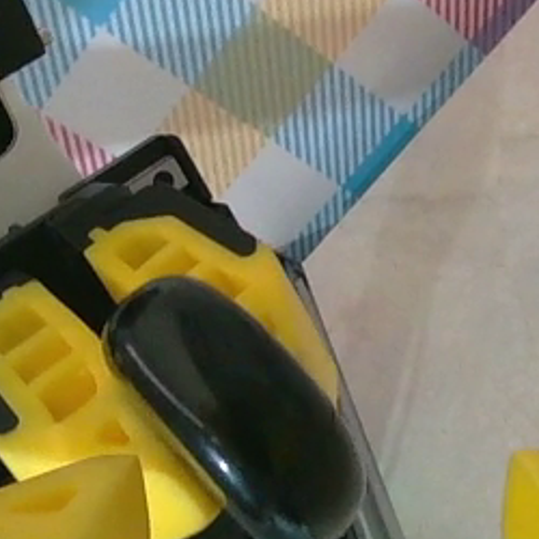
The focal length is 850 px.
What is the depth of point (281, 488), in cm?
11.4
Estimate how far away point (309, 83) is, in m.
0.73
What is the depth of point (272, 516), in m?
0.12
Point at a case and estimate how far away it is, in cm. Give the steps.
Pixel: (236, 412)
Endpoints: (144, 290), (340, 533)
Apparent size = √((340 − 144)² + (533 − 290)²) = 312 px
Actual size ≈ 4.5 cm
Depth = focal length × actual size / apparent size = 850 × 4.5 / 312 = 12.3 cm
